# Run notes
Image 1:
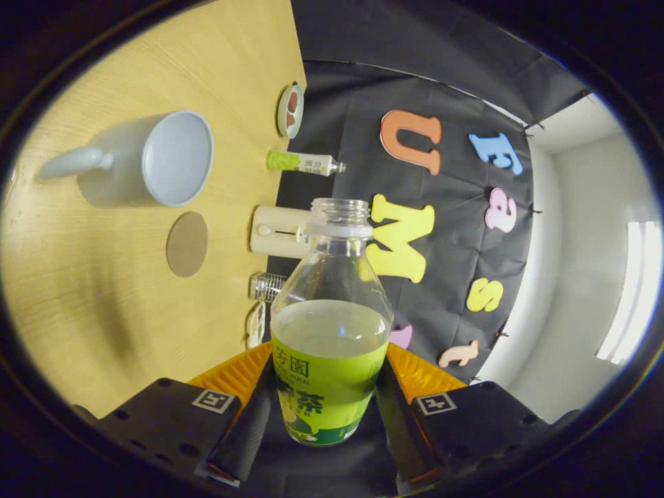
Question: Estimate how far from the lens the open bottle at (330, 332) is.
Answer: Approx. 9.4 cm

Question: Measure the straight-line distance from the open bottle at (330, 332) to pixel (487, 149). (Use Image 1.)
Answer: Approx. 127.9 cm

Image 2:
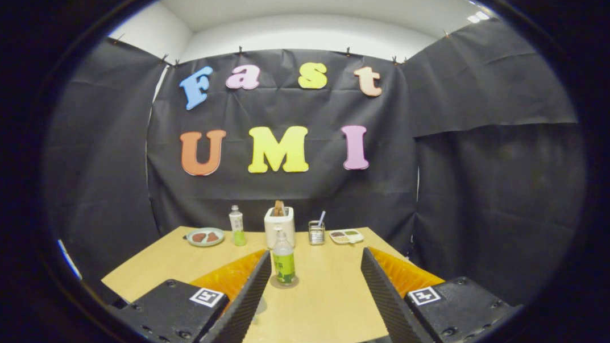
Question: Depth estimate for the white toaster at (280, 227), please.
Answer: Approx. 71.5 cm

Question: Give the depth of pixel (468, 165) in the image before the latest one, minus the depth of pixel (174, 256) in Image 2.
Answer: 30.7 cm

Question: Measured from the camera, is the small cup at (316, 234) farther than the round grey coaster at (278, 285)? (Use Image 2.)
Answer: Yes

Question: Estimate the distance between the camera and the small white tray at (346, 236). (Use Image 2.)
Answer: Approx. 82.7 cm

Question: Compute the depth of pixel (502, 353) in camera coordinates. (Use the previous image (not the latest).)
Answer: Approx. 103.5 cm

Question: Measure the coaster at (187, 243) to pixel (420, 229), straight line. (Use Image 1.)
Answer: Approx. 84.4 cm

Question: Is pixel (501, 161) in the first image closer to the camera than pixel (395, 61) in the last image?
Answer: Yes

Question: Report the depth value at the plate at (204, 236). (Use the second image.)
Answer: Approx. 77.5 cm

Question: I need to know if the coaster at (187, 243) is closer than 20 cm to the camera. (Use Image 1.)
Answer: No

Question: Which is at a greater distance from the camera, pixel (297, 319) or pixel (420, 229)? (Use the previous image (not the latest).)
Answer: Pixel (420, 229)

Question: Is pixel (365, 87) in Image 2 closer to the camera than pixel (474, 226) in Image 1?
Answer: No

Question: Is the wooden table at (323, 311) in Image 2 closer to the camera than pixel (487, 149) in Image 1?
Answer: Yes

